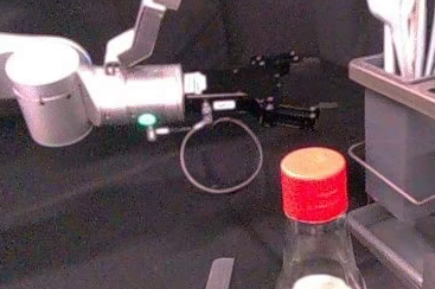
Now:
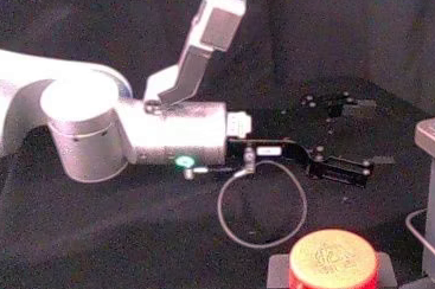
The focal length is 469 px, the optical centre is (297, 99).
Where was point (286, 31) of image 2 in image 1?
[236, 13]
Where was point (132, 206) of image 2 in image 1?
[98, 176]
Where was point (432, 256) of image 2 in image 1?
[372, 176]
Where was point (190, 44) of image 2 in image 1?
[144, 5]
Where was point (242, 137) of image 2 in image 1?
[198, 94]
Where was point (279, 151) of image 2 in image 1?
[233, 104]
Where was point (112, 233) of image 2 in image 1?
[81, 199]
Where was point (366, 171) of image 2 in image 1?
[313, 114]
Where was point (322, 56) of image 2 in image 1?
[273, 35]
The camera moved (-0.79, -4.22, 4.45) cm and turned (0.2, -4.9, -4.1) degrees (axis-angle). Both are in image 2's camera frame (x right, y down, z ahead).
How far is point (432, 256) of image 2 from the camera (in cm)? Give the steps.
In image 1: (372, 176)
Lens distortion: small
Corrected for the turn = (372, 176) rotated by (-0.2, 4.9, 4.1) degrees = (408, 186)
Parallax in y = 186 - 256 = -70 px
Pixels from centre = 186 - 99 = 87 px
Depth = (focal length * move down - pixels from centre * move ahead) / parallax = (469 * (-4.22) - 87 * 4.45) / (-70) = (-1979.18 - 387.15) / (-70) = -2366.33 / (-70) = 33.8 cm
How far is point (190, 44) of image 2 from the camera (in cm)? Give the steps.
In image 1: (144, 5)
Lens distortion: small
Corrected for the turn = (144, 5) rotated by (-0.2, 4.9, 4.1) degrees = (194, 0)
Parallax in y = 0 - 44 = -44 px
Pixels from centre = 0 - 99 = -99 px
Depth = (focal length * move down - pixels from centre * move ahead) / parallax = (469 * (-4.22) - (-99) * 4.45) / (-44) = (-1979.18 - (-440.55)) / (-44) = -1538.63 / (-44) = 35.0 cm
